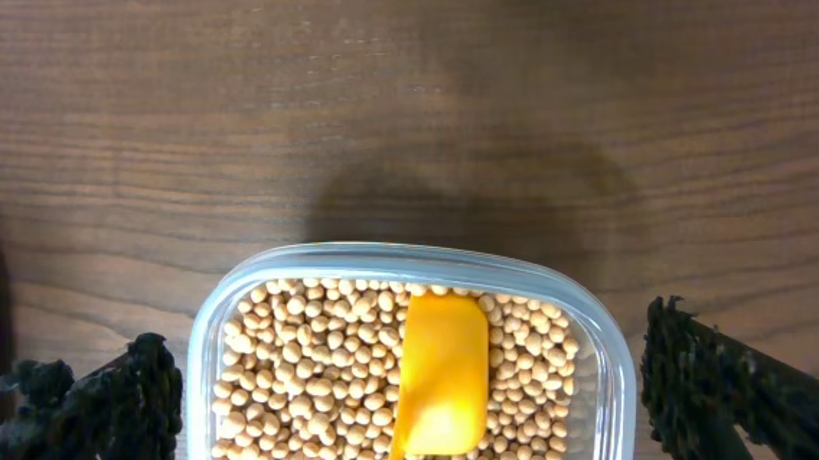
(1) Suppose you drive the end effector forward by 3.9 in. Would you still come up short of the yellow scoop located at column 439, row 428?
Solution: no
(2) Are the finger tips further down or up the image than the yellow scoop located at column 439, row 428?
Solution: up
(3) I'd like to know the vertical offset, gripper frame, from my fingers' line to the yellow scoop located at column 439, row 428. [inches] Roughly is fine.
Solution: down 3 in
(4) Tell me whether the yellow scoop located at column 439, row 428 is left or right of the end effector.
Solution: right
